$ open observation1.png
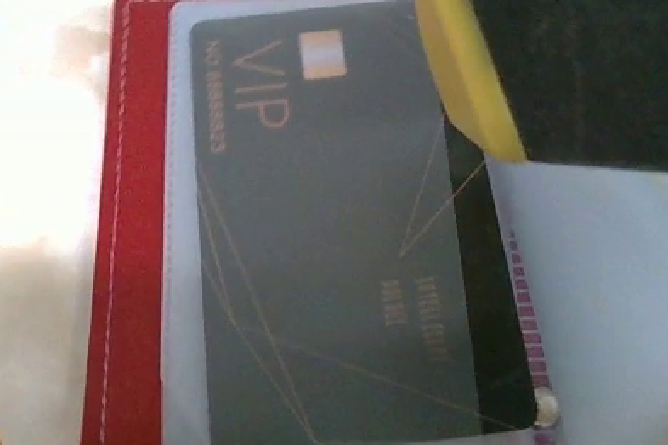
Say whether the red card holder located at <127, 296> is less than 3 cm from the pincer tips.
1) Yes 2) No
2) No

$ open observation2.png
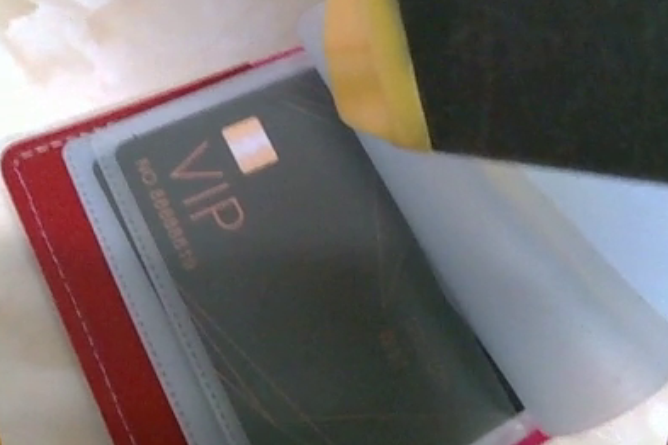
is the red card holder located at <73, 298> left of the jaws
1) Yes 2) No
1) Yes

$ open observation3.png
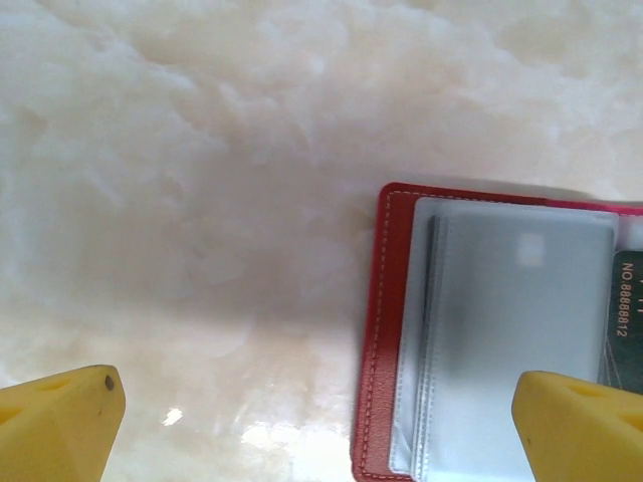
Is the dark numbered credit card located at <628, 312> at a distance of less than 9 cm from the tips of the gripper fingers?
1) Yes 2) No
2) No

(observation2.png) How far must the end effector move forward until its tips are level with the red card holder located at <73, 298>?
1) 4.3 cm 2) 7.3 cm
1) 4.3 cm

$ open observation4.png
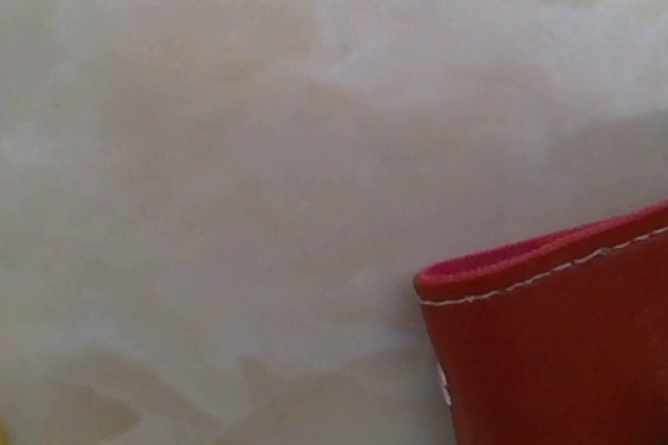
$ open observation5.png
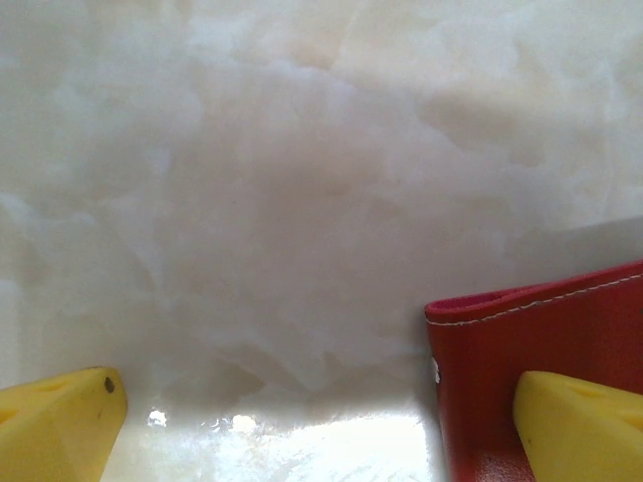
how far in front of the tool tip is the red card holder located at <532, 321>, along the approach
0.5 cm

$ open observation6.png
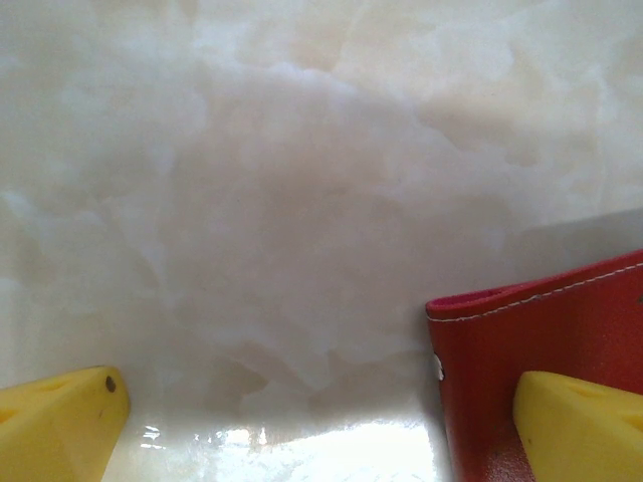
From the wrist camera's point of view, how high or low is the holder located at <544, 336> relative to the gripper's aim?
1.0 cm up

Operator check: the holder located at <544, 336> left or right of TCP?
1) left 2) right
2) right

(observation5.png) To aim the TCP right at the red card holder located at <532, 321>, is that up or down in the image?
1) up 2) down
1) up

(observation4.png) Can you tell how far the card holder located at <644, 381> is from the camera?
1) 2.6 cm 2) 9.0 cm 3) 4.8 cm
2) 9.0 cm

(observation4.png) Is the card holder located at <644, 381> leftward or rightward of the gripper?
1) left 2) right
2) right

